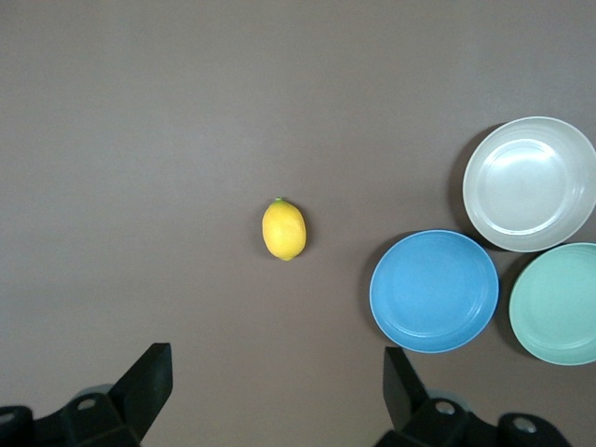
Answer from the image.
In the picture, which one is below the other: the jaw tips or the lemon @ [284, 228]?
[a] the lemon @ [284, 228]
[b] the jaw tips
[b]
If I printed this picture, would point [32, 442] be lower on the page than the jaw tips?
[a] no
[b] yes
[b]
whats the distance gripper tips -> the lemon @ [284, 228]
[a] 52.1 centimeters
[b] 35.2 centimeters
[b]
